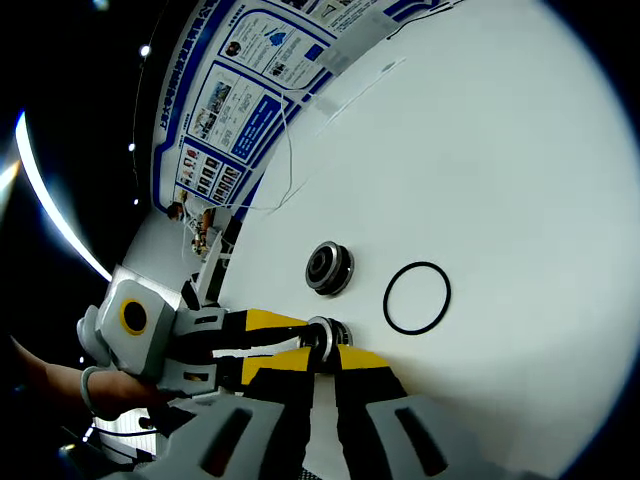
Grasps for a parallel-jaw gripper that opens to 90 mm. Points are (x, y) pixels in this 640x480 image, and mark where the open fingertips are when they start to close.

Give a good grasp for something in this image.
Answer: [[315, 305], [348, 235]]

